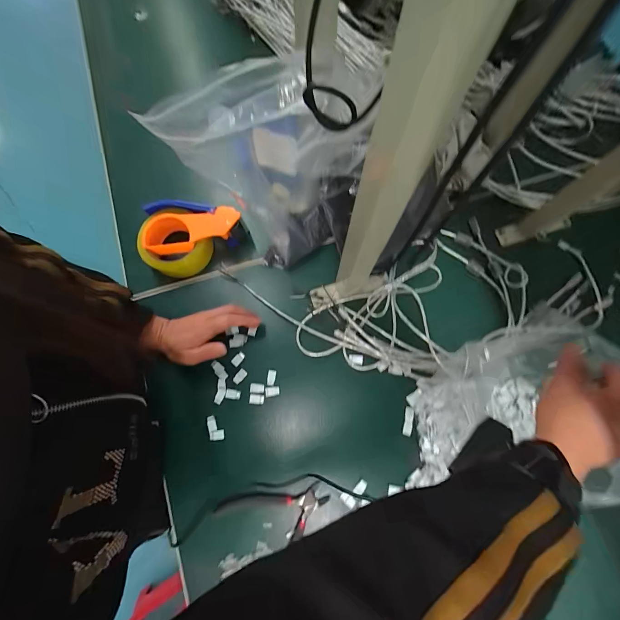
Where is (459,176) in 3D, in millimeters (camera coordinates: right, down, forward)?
(238, -212, 496)

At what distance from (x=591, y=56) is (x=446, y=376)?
0.665 m

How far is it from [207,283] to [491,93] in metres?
0.585

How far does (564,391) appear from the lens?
0.947 ft

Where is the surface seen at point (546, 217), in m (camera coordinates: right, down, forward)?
(0.353, -0.138, 0.465)

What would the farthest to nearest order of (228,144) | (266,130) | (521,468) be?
1. (228,144)
2. (266,130)
3. (521,468)

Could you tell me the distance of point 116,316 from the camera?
0.396 m

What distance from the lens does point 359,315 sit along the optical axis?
0.482 meters

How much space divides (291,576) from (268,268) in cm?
39.6

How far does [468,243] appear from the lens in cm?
50.2

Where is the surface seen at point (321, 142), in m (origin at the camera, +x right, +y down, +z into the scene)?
(0.012, -0.178, 0.330)

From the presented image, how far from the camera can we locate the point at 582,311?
48.2 centimetres

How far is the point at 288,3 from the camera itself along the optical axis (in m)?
0.497

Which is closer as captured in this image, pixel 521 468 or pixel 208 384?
pixel 521 468

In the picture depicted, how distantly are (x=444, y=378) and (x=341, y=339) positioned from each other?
15.6 cm

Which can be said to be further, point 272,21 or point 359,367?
point 272,21

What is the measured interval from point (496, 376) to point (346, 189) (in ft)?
1.071

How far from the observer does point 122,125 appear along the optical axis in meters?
0.780

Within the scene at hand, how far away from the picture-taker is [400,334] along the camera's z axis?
0.471 m

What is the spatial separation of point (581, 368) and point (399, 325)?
217mm

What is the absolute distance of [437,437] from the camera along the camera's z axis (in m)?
0.432

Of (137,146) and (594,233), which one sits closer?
(594,233)

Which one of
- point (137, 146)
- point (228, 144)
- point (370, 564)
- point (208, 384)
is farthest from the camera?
point (137, 146)
